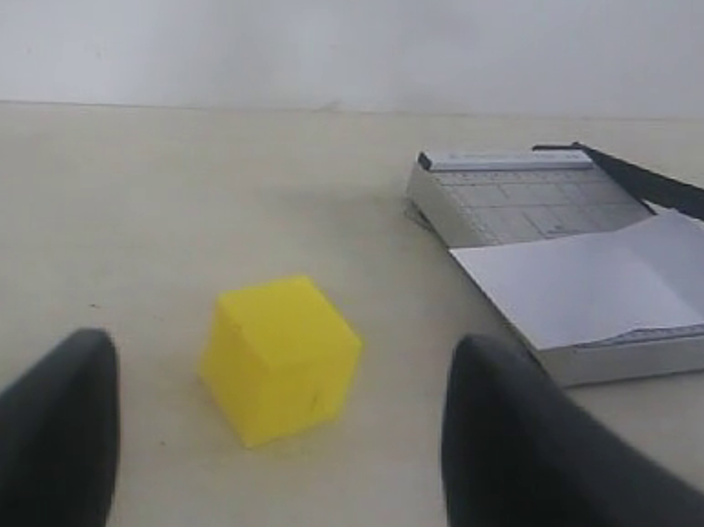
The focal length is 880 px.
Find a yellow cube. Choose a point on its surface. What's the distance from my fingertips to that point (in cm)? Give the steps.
Where the fingertips would meet: at (284, 396), depth ≈ 12.1 cm
Yellow cube: at (281, 354), depth ≈ 45.7 cm
Forward = object depth − fingertip depth = 45.7 − 12.1 = 33.6 cm
Right of the fingertips ≈ -0.2 cm
Down from the fingertips ≈ 5.6 cm
Straight-line distance = √(forward² + right² + down²) = √(33.6² + (-0.2)² + 5.6²) = 34.1 cm
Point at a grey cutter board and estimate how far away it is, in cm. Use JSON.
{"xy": [484, 199], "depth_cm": 68.0}
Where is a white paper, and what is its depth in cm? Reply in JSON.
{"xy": [657, 272], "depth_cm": 64.1}
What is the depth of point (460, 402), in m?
0.111
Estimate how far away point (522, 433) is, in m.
0.090
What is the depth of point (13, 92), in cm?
72.4
